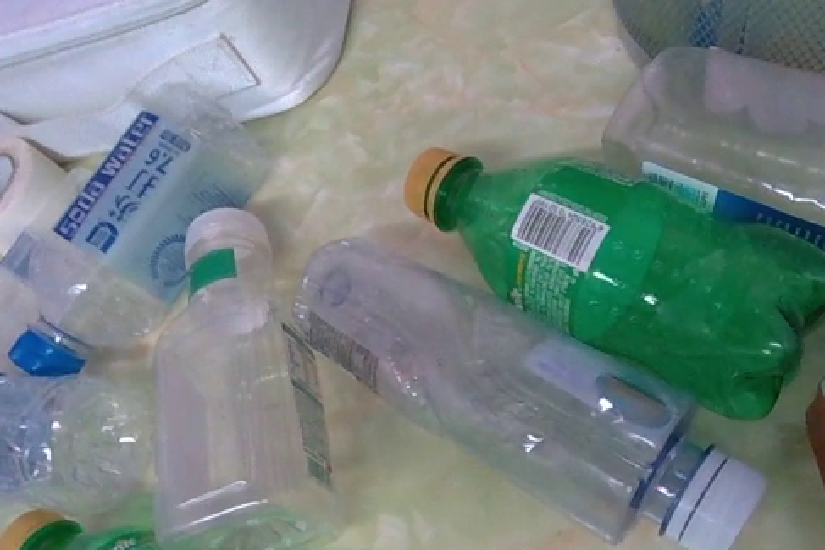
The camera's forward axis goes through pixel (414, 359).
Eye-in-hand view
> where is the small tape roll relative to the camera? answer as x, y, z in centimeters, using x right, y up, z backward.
(-23.5, 10.0, -38.2)
